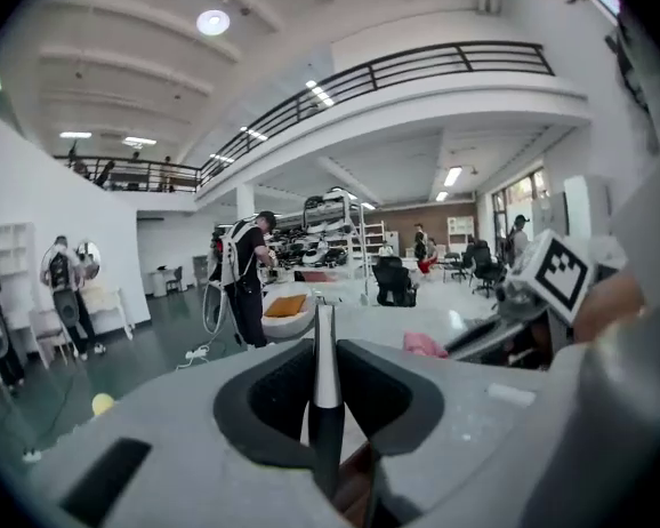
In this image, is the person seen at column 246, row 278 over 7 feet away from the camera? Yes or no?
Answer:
No
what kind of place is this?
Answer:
it's a large indoor workspace with a high ceiling, white walls and an upper level with a railing.
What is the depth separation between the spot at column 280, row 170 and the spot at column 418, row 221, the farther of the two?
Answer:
8.7 feet
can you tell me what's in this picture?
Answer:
it's a wide, fisheye view from a gripper looking out over a big white room with a balcony, where several people are standing around among shelves, chairs and tables.
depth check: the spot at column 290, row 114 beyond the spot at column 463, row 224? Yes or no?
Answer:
No
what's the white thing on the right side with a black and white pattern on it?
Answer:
a cube with a square marker on it
